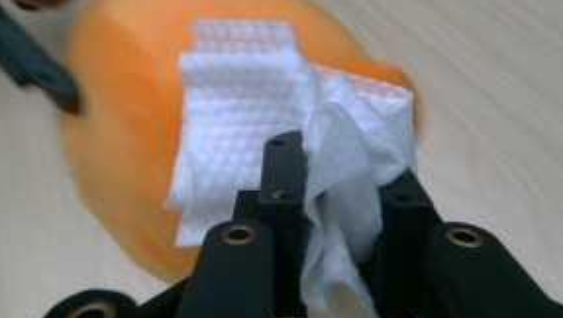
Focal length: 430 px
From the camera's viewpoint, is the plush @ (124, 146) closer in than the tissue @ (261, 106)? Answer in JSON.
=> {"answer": false}
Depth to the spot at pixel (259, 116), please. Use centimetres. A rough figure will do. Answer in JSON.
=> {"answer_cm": 10}
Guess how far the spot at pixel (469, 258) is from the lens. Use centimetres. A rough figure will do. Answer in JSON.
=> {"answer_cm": 6}
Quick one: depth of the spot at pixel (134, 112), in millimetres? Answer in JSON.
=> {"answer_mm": 111}
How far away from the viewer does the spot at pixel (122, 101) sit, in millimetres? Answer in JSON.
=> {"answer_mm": 119}
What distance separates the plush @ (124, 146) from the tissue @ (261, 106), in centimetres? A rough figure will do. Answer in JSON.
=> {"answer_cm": 5}
